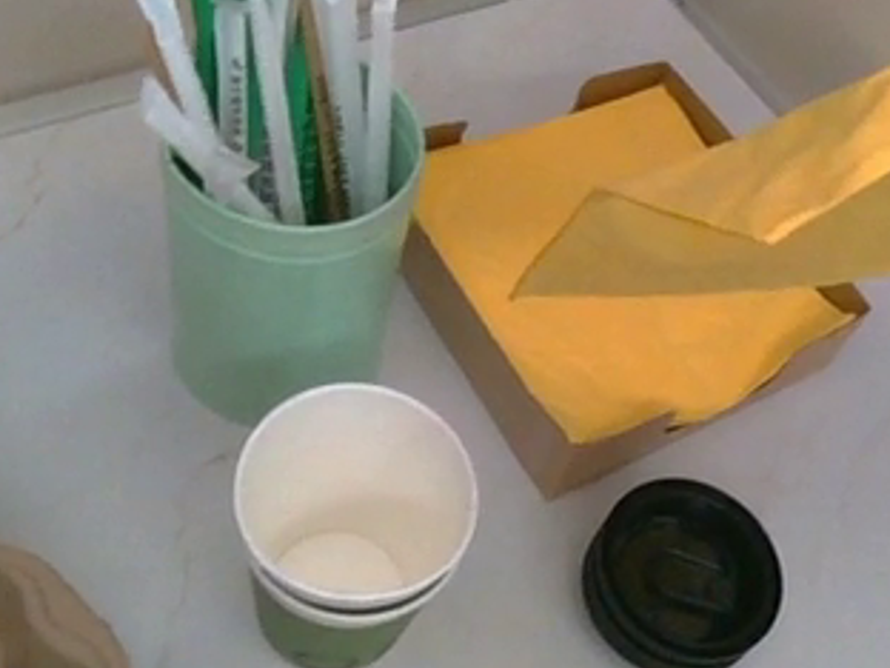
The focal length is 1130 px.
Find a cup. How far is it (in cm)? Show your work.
Pixel: (278, 304)
Endpoints: (172, 299), (404, 239)
Size in pixels = sqrt((404 - 172)**2 + (299 - 239)**2) = 240 px
True size ~ 10.9 cm
Distance = focal length * true size / size in pixels = 1130 * 10.9 / 240 = 51.3 cm
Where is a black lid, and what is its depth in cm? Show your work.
Pixel: (683, 575)
Endpoints: (613, 511), (749, 646)
Size in pixels = sqrt((749 - 613)**2 + (646 - 511)**2) = 192 px
True size ~ 8.6 cm
Distance = focal length * true size / size in pixels = 1130 * 8.6 / 192 = 50.6 cm
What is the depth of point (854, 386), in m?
0.667
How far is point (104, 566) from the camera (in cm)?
49.3
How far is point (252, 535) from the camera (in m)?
0.421
